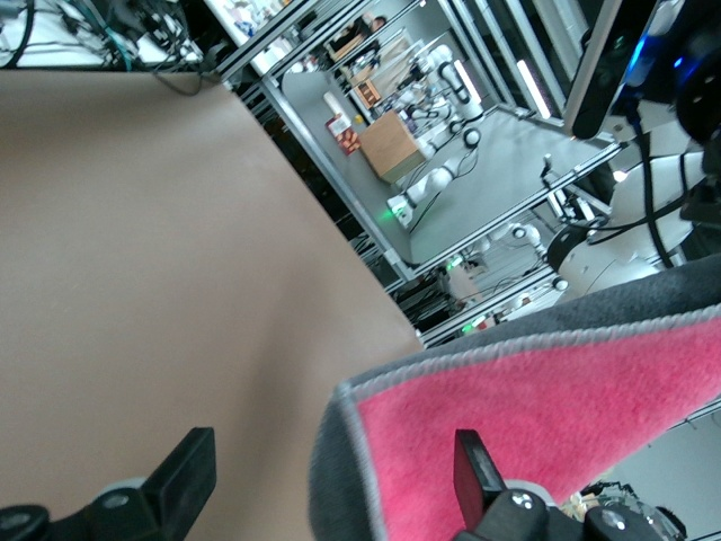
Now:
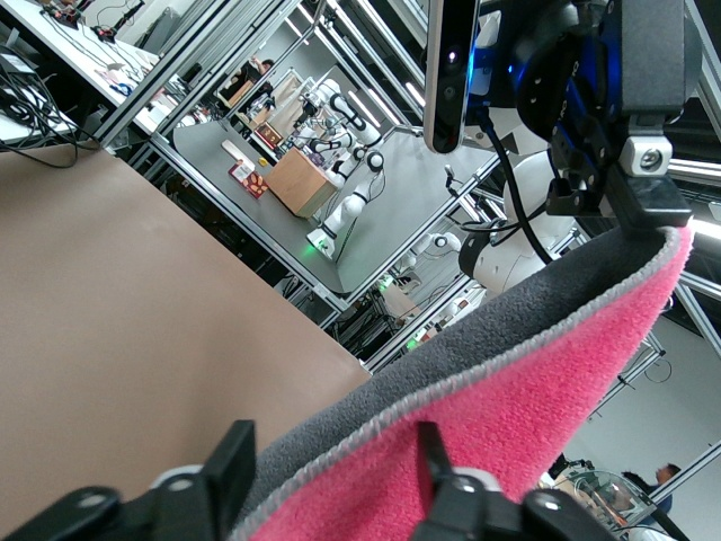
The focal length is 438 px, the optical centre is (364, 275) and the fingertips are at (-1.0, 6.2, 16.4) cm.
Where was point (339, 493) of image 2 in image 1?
[444, 404]
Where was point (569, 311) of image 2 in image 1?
[705, 308]
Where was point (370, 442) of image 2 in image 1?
[488, 363]
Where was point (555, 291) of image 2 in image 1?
[685, 291]
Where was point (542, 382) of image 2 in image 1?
[654, 366]
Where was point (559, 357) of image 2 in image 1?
[679, 348]
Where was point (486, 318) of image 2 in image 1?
[603, 302]
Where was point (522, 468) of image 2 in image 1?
[612, 440]
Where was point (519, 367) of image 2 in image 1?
[640, 344]
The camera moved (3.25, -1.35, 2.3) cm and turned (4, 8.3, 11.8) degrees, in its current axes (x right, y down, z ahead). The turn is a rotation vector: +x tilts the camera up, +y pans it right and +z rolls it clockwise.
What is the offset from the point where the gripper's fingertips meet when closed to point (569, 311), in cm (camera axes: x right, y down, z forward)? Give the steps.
Same point in image 1: (705, 308)
Lens distortion: small
With the camera's turn undone = (705, 308) rotated by (-4, -8.3, -11.8) degrees = (616, 276)
Shift in x = 616 - 569 = 47 px
Pixels from centre = 616 - 364 = 252 px
Depth = (focal length × move right - pixels from centre × move ahead) / shift = (438 × 3.25 - 252 × 2.3) / 47 = (1423.5 - 579.6) / 47 = 843.9 / 47 = 18.0 cm
Right of the camera = (x - centre x) × depth / focal length = (569 - 364) × 18.0 / 438 = 8.4 cm
Down from the camera = (y - centre y) × depth / focal length = (311 - 275) × 18.0 / 438 = 1.5 cm
Offset = (right, down, depth) - fingertips = (8.4, 1.5, 18.0) - (-1.0, 6.2, 16.4) = (9.4, -4.7, 1.6) cm
Would the fingertips close on that exact spot? no
